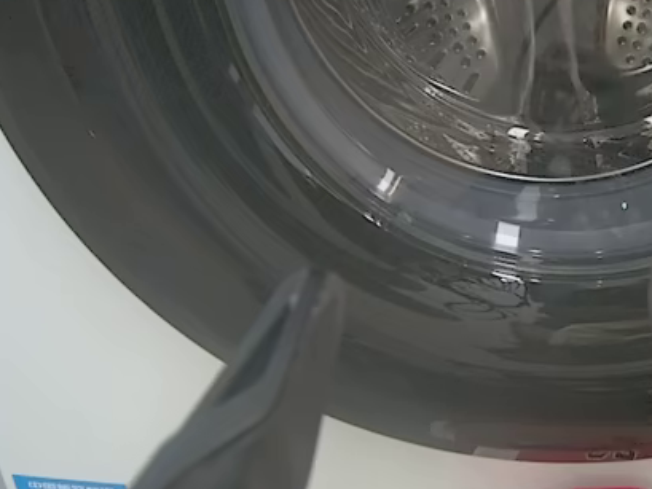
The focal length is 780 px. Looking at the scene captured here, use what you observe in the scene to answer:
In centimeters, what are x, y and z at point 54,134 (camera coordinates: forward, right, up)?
(31.6, -9.8, 4.2)

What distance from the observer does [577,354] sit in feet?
1.147

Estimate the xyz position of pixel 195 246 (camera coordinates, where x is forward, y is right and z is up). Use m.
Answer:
(0.340, -0.051, 0.000)

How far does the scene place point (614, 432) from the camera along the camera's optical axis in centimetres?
36.1

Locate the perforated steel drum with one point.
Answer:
(439, 26)

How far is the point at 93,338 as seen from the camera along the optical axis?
418mm

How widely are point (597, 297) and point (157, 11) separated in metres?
0.219

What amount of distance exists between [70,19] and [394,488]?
304 mm

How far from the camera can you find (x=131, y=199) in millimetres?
331

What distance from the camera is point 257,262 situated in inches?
13.56

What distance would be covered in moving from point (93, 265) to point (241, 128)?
0.104 meters

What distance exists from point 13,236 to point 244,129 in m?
0.121

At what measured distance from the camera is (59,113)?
310 millimetres

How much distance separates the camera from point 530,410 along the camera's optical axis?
363 millimetres

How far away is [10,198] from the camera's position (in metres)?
0.370
